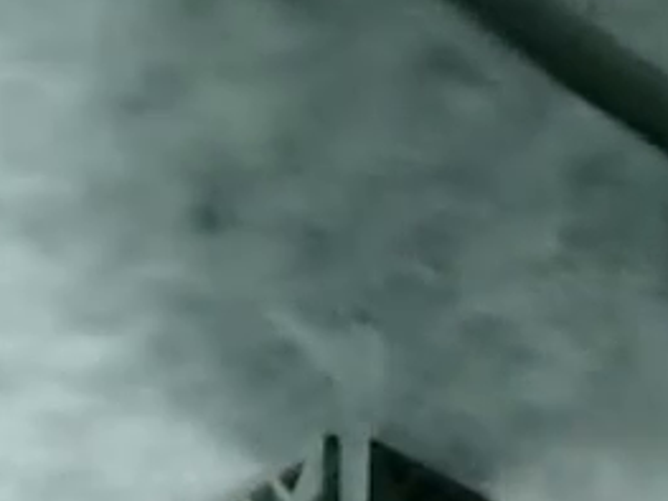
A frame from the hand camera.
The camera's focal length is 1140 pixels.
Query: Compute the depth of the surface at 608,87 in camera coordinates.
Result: Somewhere near 0.107 m.
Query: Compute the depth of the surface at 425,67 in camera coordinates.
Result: Somewhere near 0.113 m.
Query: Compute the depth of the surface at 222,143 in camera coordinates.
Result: Somewhere near 0.118 m.
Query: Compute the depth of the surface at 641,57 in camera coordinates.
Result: Somewhere near 0.109 m.
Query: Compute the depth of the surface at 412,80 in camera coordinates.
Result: Somewhere near 0.113 m.
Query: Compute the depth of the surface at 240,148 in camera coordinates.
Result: Somewhere near 0.118 m.
